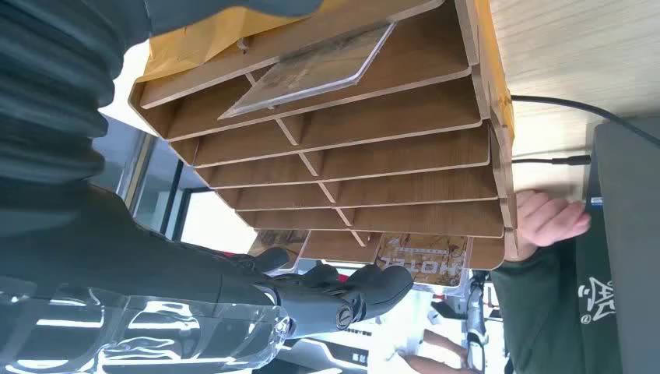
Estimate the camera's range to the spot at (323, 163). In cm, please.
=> 20.7 cm
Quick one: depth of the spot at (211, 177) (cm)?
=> 25.9 cm
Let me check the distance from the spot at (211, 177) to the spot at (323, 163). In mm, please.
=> 102 mm
